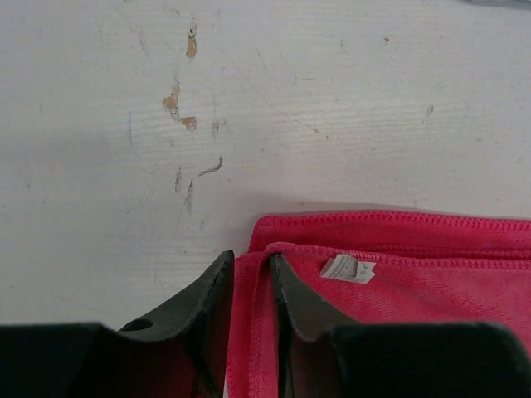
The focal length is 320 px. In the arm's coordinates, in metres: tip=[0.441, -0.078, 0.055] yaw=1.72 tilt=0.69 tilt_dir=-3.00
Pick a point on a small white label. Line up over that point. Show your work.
Small white label: at (343, 267)
Spot straight below the gripper: (255, 235)
Error right in the image ~ 0.048 m
Error up in the image ~ -0.015 m
Image right, in the arm's axes = (cos(yaw), sin(yaw)) = (cos(1.72), sin(1.72)) = (-0.149, 0.989)
Image up, in the arm's axes = (-sin(yaw), cos(yaw)) = (-0.989, -0.149)
Move = error right * image right + error up * image up = 0.048 * (-0.149, 0.989) + (-0.015) * (-0.989, -0.149) = (0.008, 0.050) m
Goal = tip + move = (0.441, -0.078) + (0.008, 0.050) = (0.449, -0.028) m
Length of the move = sqrt(0.008**2 + 0.050**2) = 0.051 m
Already lined up (within 0.02 m)? 0.051 >= 0.02, so no
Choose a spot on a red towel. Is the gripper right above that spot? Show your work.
Red towel: at (445, 267)
Spot straight below the gripper: (255, 235)
Error right in the image ~ 0.109 m
Error up in the image ~ -0.017 m
Image right, in the arm's axes = (cos(yaw), sin(yaw)) = (cos(1.72), sin(1.72)) = (-0.149, 0.989)
Image up, in the arm's axes = (-sin(yaw), cos(yaw)) = (-0.989, -0.149)
Move = error right * image right + error up * image up = 0.109 * (-0.149, 0.989) + (-0.017) * (-0.989, -0.149) = (0.001, 0.110) m
Goal = tip + move = (0.441, -0.078) + (0.001, 0.110) = (0.442, 0.032) m
Length of the move = sqrt(0.001**2 + 0.110**2) = 0.110 m
Lined up (within 0.02 m)? 0.110 >= 0.02, so no
